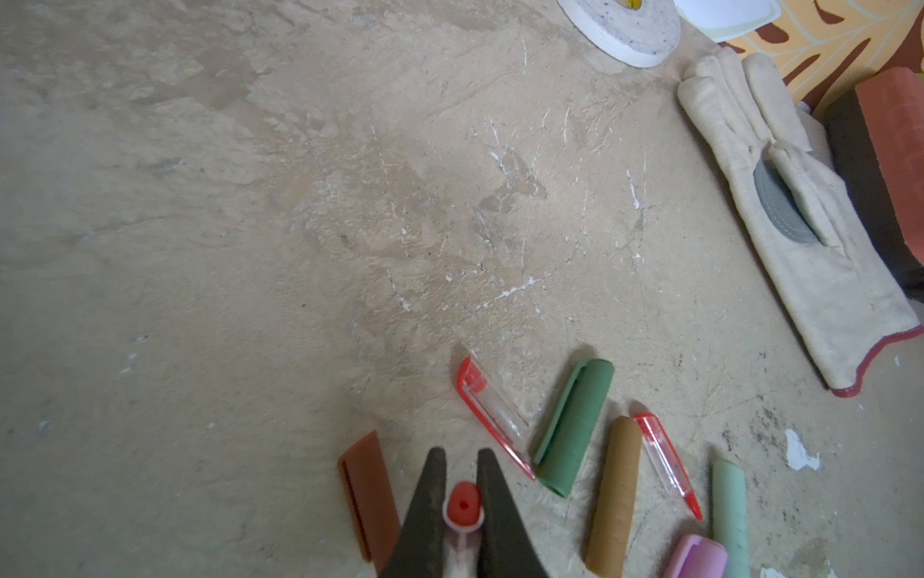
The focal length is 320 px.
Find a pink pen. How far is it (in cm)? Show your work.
Pixel: (665, 460)
Edges: (641, 413), (687, 505)
Size in pixels = sqrt((687 - 641)**2 + (505 - 413)**2) = 103 px
True size ~ 4.7 cm
Depth = focal length * true size / size in pixels = 320 * 4.7 / 103 = 14.6 cm
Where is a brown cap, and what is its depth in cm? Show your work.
Pixel: (361, 466)
Edges: (350, 509), (392, 497)
Size in pixels = sqrt((392 - 350)**2 + (509 - 497)**2) = 44 px
True size ~ 1.4 cm
Depth = focal length * true size / size in pixels = 320 * 1.4 / 44 = 10.2 cm
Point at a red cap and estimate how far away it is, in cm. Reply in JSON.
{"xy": [463, 508], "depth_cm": 7.3}
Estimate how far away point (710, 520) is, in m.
0.16
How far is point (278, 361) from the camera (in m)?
0.11
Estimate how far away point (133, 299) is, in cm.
10.5
